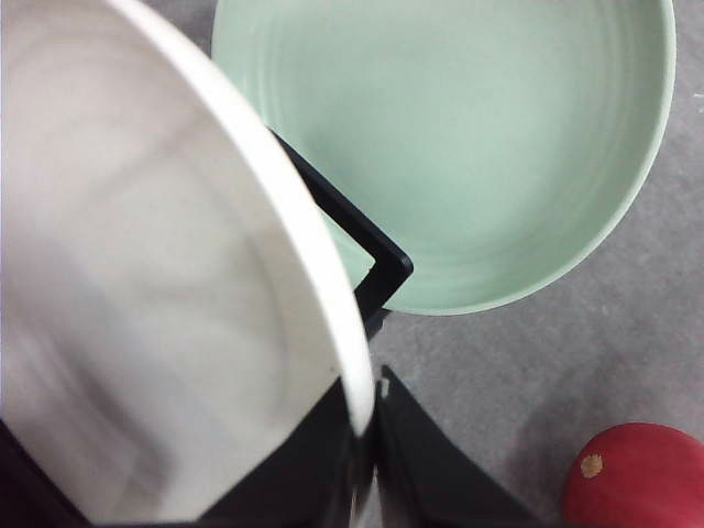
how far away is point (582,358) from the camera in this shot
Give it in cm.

30.1

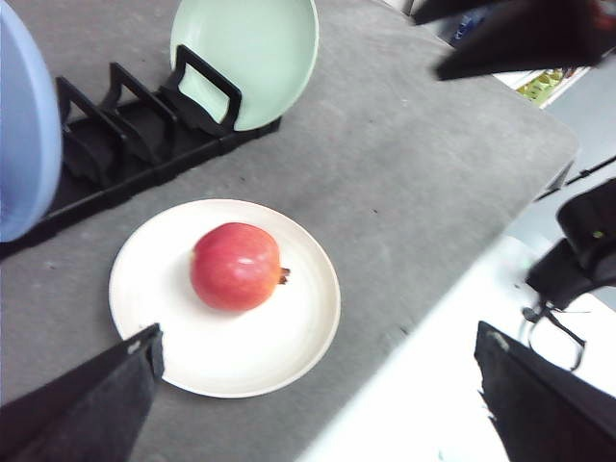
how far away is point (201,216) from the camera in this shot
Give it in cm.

44.7

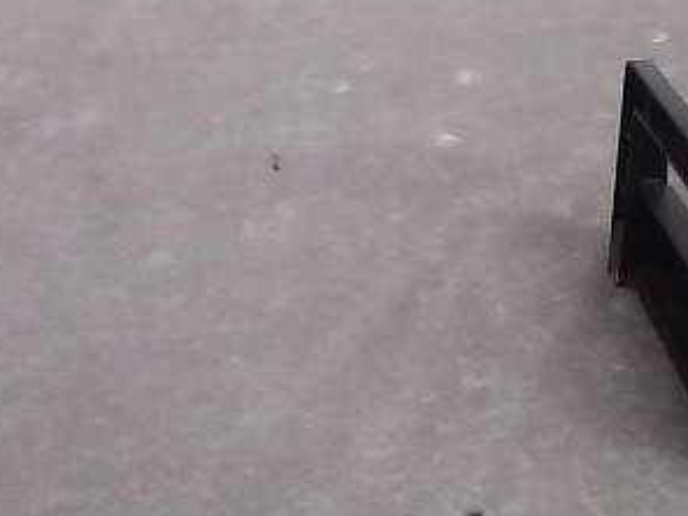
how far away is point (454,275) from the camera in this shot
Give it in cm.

38.4

